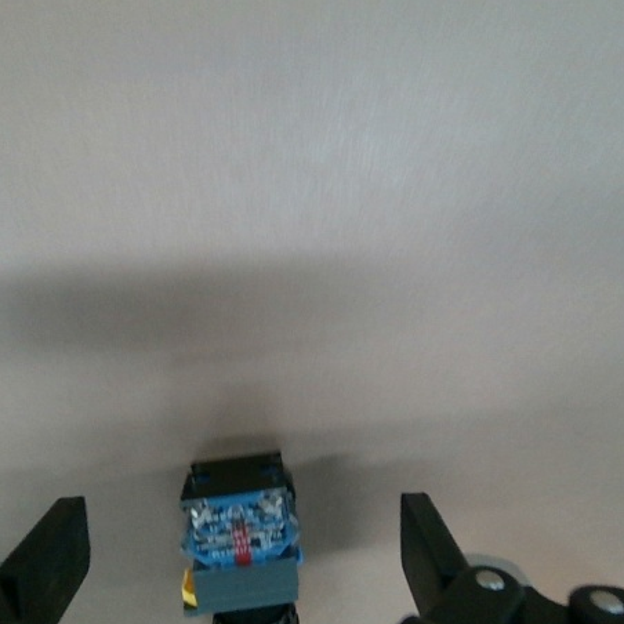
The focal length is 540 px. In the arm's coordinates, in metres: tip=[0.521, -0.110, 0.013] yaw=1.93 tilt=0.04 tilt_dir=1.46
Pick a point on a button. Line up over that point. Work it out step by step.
Button: at (240, 551)
Spot straight below the gripper: (244, 504)
Offset right in the image ≈ 0.000 m
Offset up in the image ≈ -0.009 m
Image right, in the arm's axes = (cos(yaw), sin(yaw)) = (cos(1.93), sin(1.93)) = (-0.352, 0.936)
Image up, in the arm's axes = (-sin(yaw), cos(yaw)) = (-0.936, -0.352)
Move = offset right × image right + offset up × image up = 0.000 × (-0.352, 0.936) + (-0.009) × (-0.936, -0.352) = (0.008, 0.003) m
New position = tip + move = (0.521, -0.110) + (0.008, 0.003) = (0.529, -0.107) m
Distance to move = √(0.008² + 0.003²) = 0.009 m
Lined up before the move (within 0.02 m)? 0.009 < 0.02, so yes
